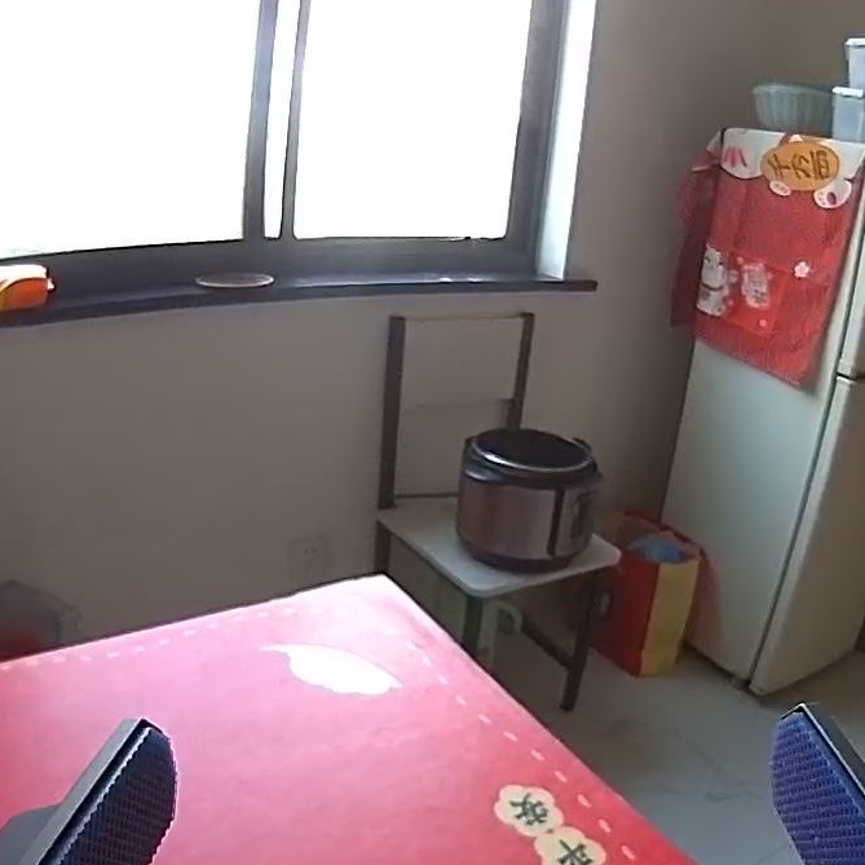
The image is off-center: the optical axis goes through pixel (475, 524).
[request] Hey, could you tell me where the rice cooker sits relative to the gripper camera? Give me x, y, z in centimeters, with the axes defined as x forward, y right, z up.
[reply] (145.9, 10.5, 3.1)
